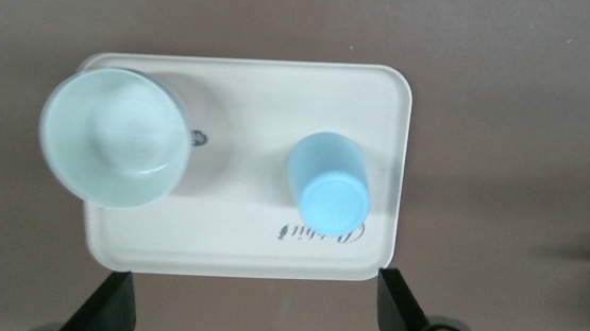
How far off is the cream tray near x=249, y=96 from whoever took this picture?
a. 83.6 cm
b. 38.2 cm
c. 17.5 cm
d. 8.0 cm
b

How far off is the wider pale cup near x=116, y=137 from whoever took this picture?
a. 37.0 cm
b. 18.7 cm
a

How far off is the light blue cup near x=329, y=181 from whoever took this picture?
a. 31.8 cm
b. 214.2 cm
c. 113.4 cm
d. 60.0 cm
a

Looking at the picture, what's the actual width of the wider pale cup near x=116, y=137?
a. 12.1 cm
b. 8.5 cm
a

How far apart are the light blue cup near x=329, y=181 and the wider pale cup near x=116, y=137 in real space, point to point?
a. 19.5 cm
b. 94.5 cm
c. 8.9 cm
d. 43.0 cm
a

